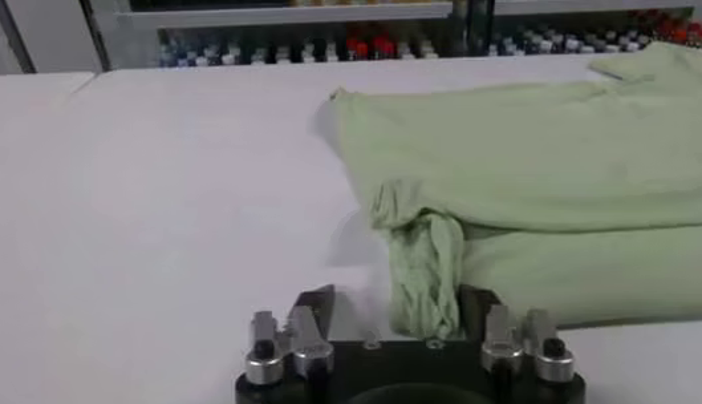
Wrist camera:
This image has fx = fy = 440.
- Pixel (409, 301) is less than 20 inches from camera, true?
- yes
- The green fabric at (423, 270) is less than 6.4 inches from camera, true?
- no
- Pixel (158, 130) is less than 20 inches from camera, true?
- yes
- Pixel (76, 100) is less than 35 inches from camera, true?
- yes
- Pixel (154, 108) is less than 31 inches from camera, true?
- yes
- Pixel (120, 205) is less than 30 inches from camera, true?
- yes
